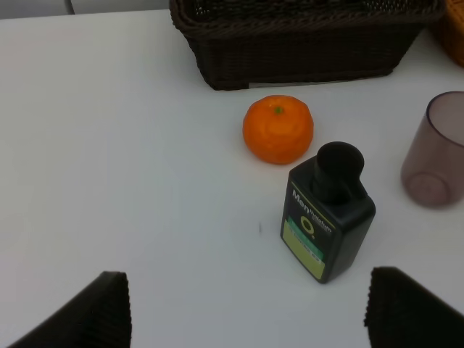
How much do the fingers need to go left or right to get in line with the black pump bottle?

Right by 6.3 cm

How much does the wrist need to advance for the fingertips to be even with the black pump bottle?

17.9 cm

